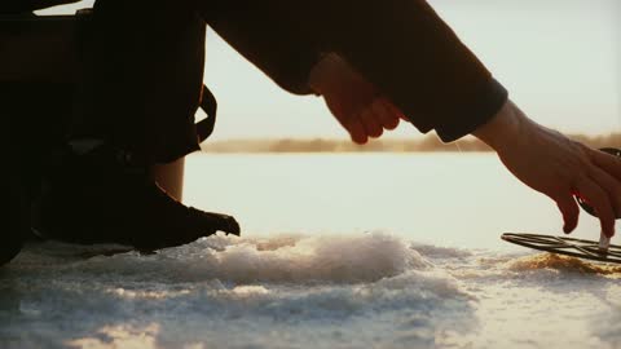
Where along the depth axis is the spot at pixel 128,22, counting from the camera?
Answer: The spot at pixel 128,22 sits about 1.32 m away.
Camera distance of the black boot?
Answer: That's 1.35 m.
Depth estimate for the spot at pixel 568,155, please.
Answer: 1.08 m, roughly.
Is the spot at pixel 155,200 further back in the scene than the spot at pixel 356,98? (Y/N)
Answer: Y
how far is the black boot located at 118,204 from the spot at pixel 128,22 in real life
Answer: About 0.25 m.
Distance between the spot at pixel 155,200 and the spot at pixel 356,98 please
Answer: About 0.36 m.
